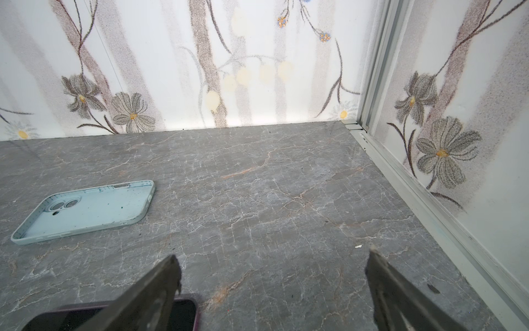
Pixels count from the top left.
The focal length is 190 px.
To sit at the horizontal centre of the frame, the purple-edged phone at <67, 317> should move right.
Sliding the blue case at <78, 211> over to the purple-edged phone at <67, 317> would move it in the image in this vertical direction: down.
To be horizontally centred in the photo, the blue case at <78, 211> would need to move right.
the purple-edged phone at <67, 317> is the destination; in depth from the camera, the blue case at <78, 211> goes closer
